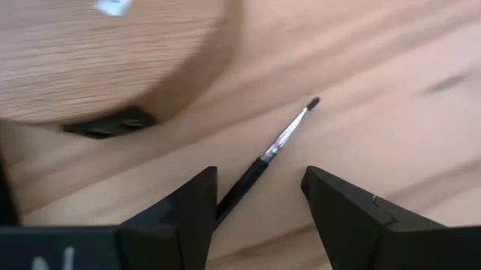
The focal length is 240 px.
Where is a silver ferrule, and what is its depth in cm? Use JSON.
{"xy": [269, 154], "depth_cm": 10.6}
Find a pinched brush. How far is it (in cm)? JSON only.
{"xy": [252, 173], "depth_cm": 10.4}
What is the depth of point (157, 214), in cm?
6.5
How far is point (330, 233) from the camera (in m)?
0.084
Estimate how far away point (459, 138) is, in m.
0.107
